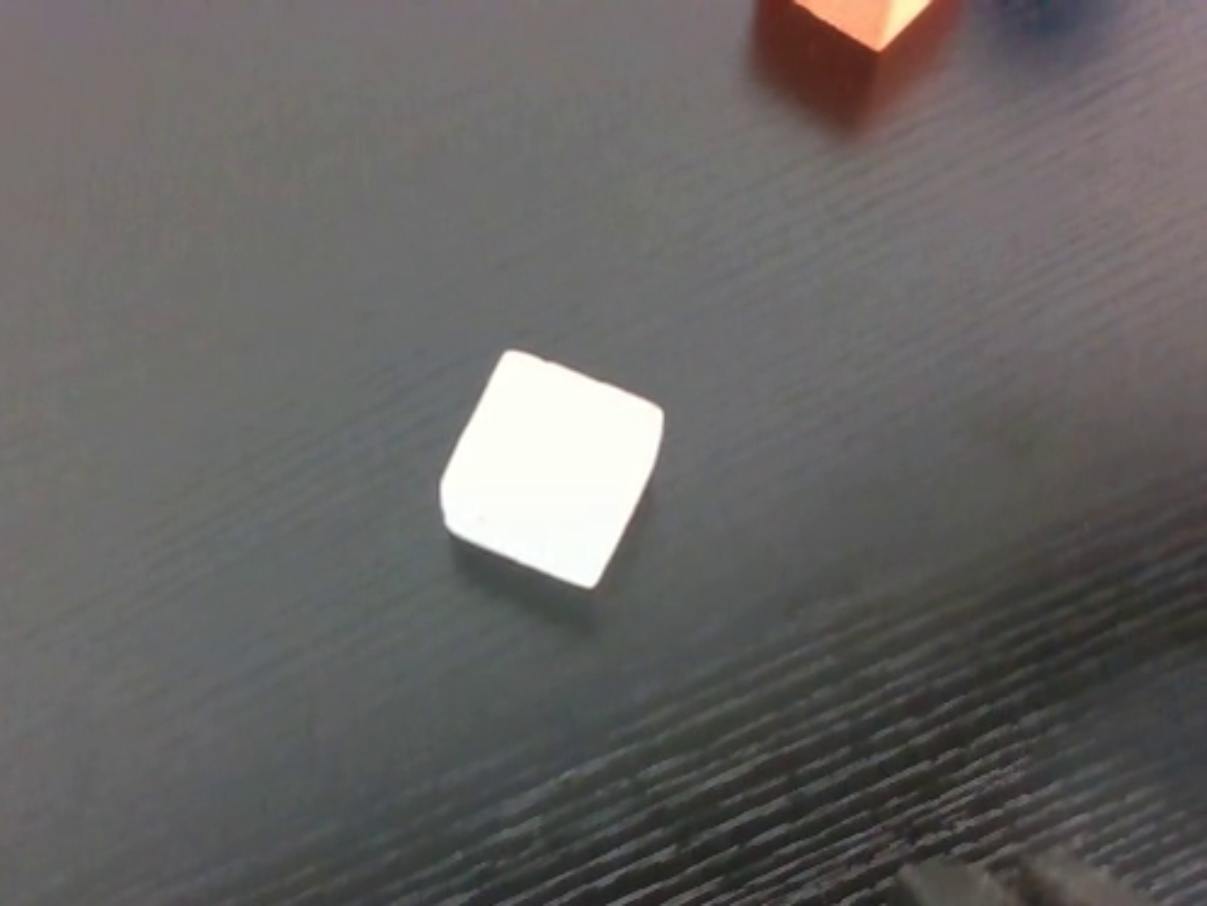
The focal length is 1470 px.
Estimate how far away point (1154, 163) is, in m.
0.344
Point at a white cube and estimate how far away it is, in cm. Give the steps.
Position in the image: (553, 468)
Endpoints: (506, 558), (592, 379)
Span in pixels = sqrt((592 - 506)^2 + (558 - 379)^2) = 199 px
Real span ≈ 4.2 cm
Depth = focal length * real span / span in pixels = 1470 * 4.2 / 199 = 31.0 cm
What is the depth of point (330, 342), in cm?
35.7
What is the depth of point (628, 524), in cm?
32.9
